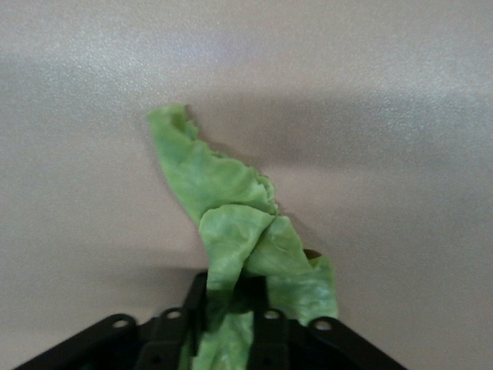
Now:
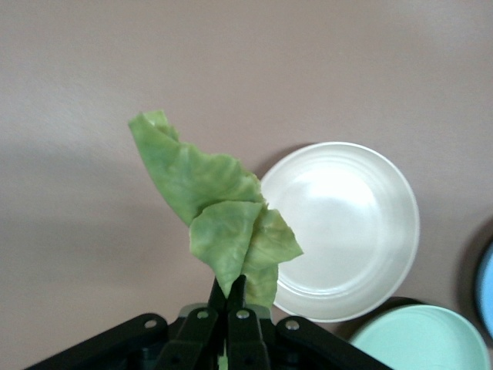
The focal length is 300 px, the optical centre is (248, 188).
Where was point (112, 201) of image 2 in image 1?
[363, 184]
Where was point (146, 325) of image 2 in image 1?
on the gripper
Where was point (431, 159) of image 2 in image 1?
out of view
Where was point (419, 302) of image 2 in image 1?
out of view
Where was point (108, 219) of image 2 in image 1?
[352, 221]
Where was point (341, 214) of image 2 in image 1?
out of view
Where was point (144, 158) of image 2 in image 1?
moved
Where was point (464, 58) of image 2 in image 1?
out of view
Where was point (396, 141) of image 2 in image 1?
out of view
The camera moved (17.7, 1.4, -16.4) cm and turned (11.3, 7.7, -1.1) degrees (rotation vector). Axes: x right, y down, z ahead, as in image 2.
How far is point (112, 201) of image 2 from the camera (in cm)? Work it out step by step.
Same point in image 1: (363, 184)
Lens distortion: small
Corrected for the turn = (363, 184) rotated by (-11.3, -7.7, 1.1) degrees = (320, 245)
Shift in x = 320 − 112 = 208 px
Pixels from centre = 320 − 248 = 72 px
Depth = (focal length × move right − pixels from centre × move ahead) ÷ shift = (300 × 17.7 − 72 × (-16.4)) ÷ 208 = (5310 − (-1180.8)) ÷ 208 = 6490.8 ÷ 208 = 31.2 cm
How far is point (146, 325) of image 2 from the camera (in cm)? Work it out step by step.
Same point in image 1: it moves with the camera, so can't triangulate
Depth by eye ≈ 10.7 cm
